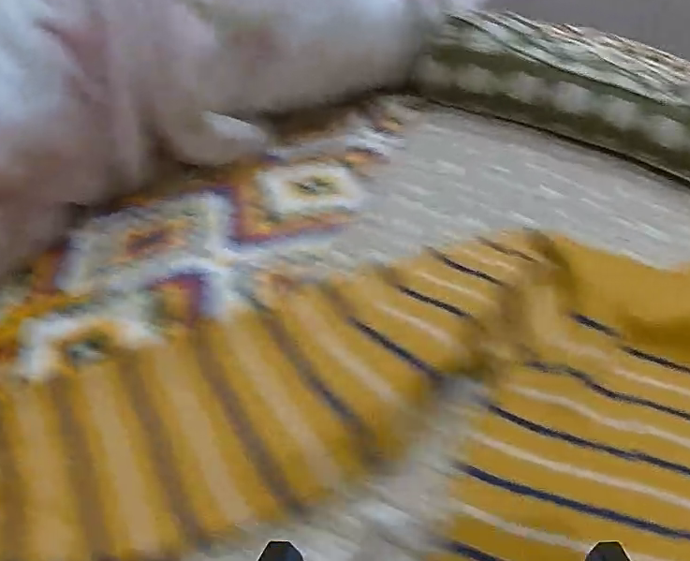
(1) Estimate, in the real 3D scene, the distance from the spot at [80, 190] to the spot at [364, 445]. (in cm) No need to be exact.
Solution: The distance is about 31 centimetres.
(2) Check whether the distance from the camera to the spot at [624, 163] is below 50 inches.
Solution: Yes.
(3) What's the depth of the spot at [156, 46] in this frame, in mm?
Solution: 365 millimetres.
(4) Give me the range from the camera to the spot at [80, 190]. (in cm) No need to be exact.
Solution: Approximately 41 centimetres.
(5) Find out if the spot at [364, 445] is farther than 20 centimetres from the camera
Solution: Yes.
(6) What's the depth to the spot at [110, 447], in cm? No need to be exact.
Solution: About 26 centimetres.
